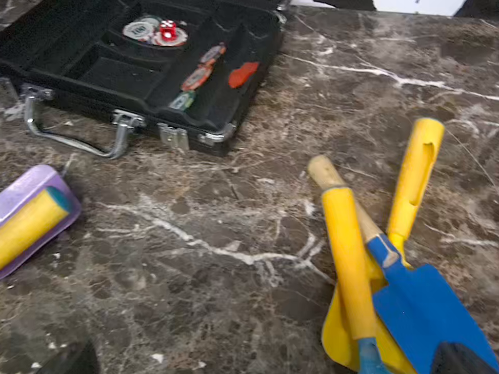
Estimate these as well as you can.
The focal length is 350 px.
Which side of the frame must the blue trowel at (423, 313) be shifted toward so it is in line with the gripper?
Left
with the gripper stationary, does the yellow trowel at (414, 161) need to move left to line up with it? Return a boolean.
True
